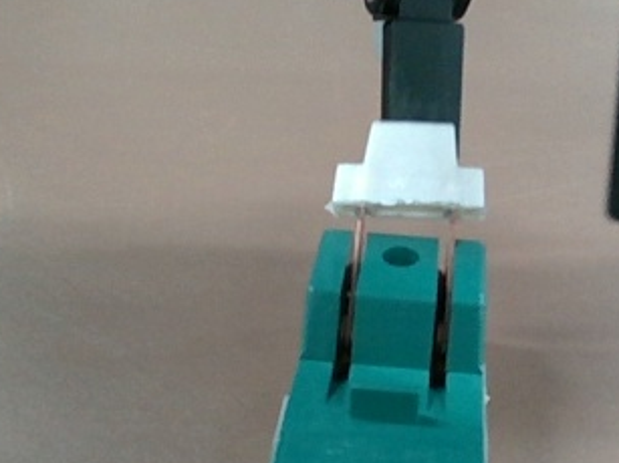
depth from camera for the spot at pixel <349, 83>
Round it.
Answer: 42 cm or so.
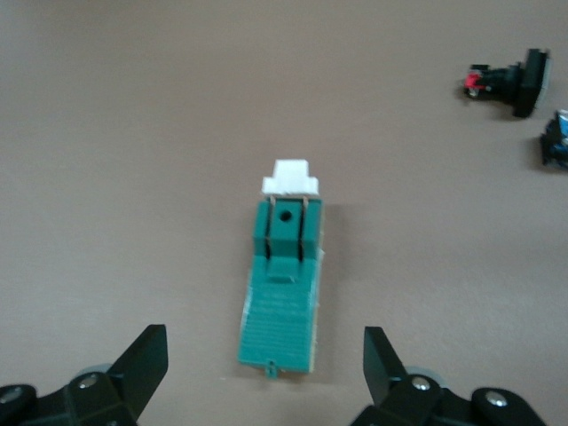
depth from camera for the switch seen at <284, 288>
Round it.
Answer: 22 cm or so.
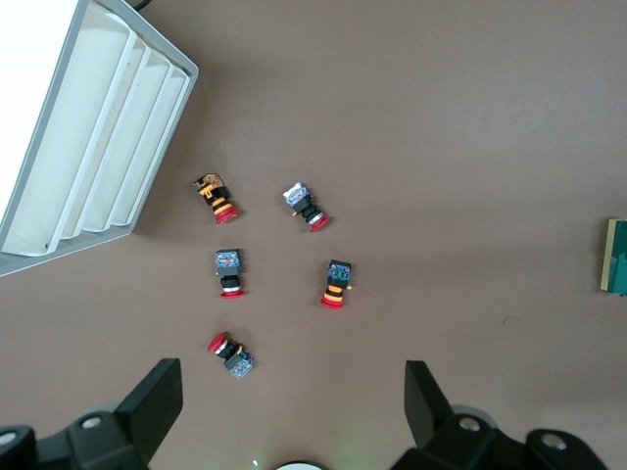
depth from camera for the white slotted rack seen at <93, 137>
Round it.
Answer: 41 cm or so.
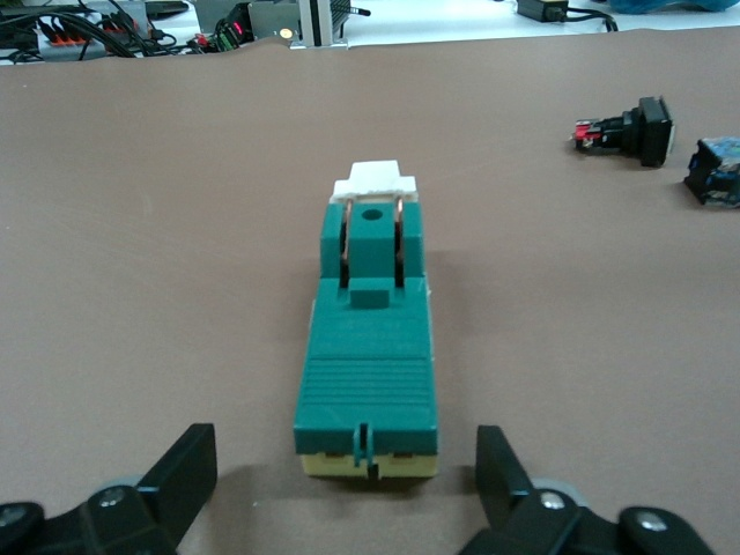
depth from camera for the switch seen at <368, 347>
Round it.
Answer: 15 cm or so.
